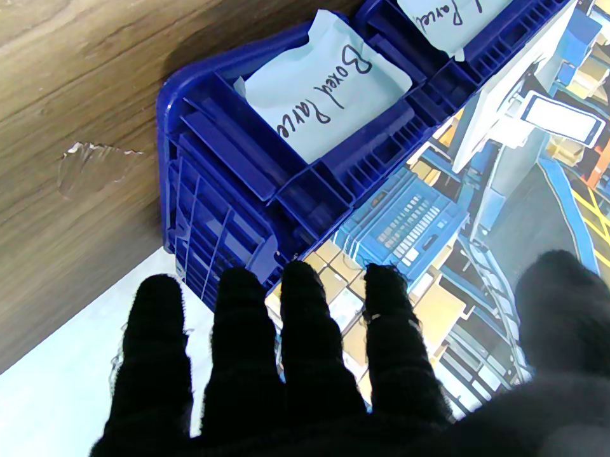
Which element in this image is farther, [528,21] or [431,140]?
[431,140]

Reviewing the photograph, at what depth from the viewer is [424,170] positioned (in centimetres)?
61.3

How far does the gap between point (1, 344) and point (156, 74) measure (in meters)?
0.323

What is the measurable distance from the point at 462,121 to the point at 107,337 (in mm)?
695

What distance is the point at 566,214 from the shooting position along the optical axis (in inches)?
23.60

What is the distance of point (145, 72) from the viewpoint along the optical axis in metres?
0.207

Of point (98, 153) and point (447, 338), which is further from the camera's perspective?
point (447, 338)

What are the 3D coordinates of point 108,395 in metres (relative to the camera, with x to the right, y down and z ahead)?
(-0.261, 0.221, 0.459)

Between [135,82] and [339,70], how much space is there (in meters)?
0.159

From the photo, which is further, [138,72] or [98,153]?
[98,153]

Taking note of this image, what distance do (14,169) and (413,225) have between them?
0.514 metres

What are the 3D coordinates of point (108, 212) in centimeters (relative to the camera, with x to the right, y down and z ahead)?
(-17.2, -1.4, 30.2)

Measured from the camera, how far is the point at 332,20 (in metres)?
0.283

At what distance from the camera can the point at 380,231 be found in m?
0.563

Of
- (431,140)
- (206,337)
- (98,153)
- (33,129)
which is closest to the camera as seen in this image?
(33,129)

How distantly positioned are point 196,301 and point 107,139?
33.2cm

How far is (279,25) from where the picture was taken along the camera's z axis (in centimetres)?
27.4

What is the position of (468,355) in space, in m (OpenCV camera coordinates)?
(0.239, 0.186, 0.508)

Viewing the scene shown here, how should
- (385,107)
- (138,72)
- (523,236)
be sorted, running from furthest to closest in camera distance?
1. (523,236)
2. (385,107)
3. (138,72)

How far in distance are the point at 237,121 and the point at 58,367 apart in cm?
42.6

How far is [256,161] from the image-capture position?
0.211 m

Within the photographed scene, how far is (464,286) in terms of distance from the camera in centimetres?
54.3

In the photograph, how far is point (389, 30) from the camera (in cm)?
33.0
